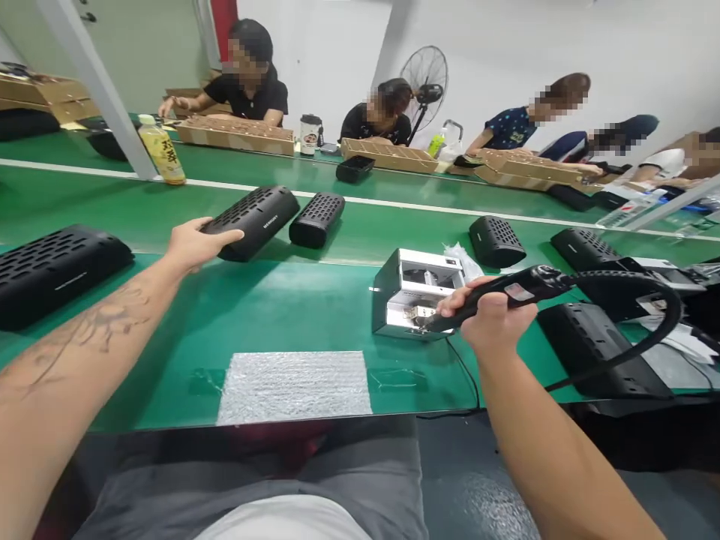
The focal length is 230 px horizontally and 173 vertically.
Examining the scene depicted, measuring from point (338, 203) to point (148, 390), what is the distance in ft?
2.096

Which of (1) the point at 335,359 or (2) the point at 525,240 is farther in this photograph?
(2) the point at 525,240

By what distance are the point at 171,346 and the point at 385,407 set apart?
1.237ft

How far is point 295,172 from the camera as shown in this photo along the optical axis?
114.7cm

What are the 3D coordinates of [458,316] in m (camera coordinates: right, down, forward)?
(0.127, 0.082, 0.318)

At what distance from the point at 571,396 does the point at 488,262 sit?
16.71 inches

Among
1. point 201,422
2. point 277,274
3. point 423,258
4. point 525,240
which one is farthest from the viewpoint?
point 525,240

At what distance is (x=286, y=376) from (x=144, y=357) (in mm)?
233

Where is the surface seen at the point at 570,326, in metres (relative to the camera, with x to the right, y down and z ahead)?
(0.450, 0.163, 0.547)

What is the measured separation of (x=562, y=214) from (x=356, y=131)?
1.354m

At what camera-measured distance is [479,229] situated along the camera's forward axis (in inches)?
31.84

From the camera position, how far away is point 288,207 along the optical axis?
496mm

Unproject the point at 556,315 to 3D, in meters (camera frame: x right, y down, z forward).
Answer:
(0.440, 0.137, 0.571)

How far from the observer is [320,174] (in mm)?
1169

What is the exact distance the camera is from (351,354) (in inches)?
16.56

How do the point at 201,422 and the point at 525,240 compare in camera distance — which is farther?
the point at 525,240

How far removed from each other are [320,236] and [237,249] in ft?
0.648

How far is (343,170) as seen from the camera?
958 mm

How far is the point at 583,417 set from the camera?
1282 millimetres

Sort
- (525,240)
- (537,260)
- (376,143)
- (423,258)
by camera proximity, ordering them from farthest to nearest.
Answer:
(376,143) → (525,240) → (537,260) → (423,258)

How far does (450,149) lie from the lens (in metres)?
1.217

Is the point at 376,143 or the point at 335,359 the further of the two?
the point at 376,143

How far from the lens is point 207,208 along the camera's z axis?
624 millimetres
